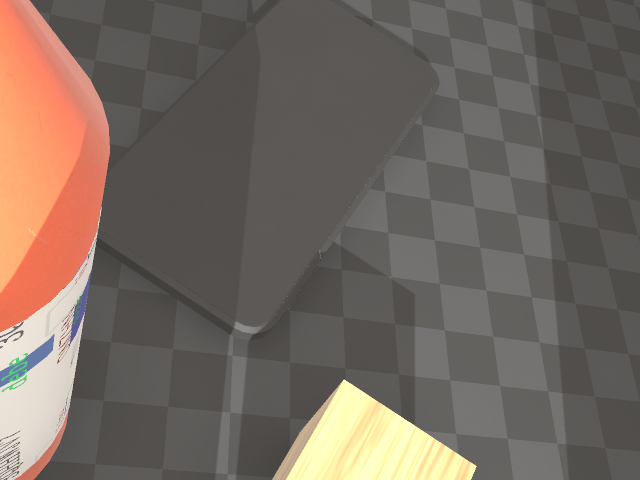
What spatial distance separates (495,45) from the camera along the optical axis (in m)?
0.39

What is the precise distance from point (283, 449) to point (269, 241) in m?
0.07

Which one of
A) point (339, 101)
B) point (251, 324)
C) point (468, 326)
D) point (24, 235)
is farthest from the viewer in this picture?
point (339, 101)

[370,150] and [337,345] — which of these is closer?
[337,345]

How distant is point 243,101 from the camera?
0.31 meters

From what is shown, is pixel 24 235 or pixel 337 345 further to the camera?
pixel 337 345

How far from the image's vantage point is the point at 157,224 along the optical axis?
0.891ft

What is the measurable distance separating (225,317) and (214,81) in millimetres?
98

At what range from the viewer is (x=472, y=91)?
0.36 meters

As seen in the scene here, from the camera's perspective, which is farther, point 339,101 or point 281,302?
point 339,101

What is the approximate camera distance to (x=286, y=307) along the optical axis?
10.68 inches

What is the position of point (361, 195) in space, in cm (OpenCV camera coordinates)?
(1.5, -1.6, 30.5)

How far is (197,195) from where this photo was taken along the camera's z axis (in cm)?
28.2

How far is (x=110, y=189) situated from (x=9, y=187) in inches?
6.15

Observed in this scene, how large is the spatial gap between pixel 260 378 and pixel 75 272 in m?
0.12

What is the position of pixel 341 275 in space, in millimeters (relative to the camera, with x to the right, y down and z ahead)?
(8, 12, 293)

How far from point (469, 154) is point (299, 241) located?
0.10 metres

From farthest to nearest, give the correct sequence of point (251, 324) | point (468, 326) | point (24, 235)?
point (468, 326)
point (251, 324)
point (24, 235)

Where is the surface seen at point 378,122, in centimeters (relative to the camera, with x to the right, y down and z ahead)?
(2.3, -4.6, 32.6)

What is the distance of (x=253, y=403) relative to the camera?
0.26m

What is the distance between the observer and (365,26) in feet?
1.16

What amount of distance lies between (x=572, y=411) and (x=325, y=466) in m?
0.12

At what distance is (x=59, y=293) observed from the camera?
14.5 centimetres
